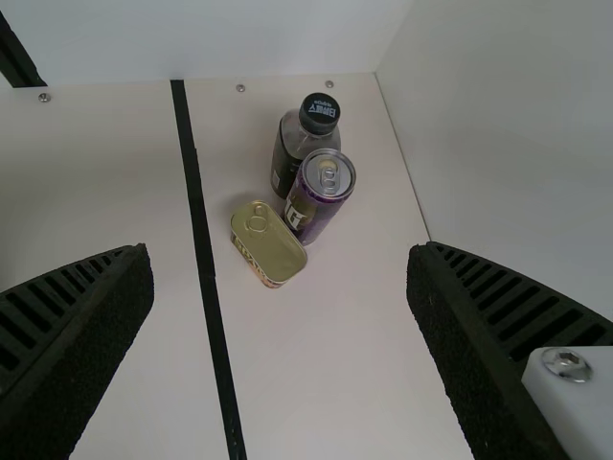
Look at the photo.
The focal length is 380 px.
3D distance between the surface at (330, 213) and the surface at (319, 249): 4.7in.
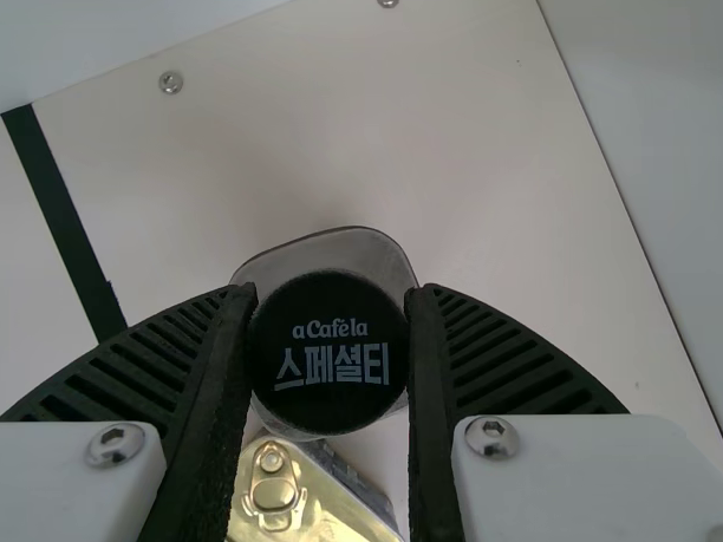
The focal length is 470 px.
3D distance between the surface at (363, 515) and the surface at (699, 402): 8.5in.
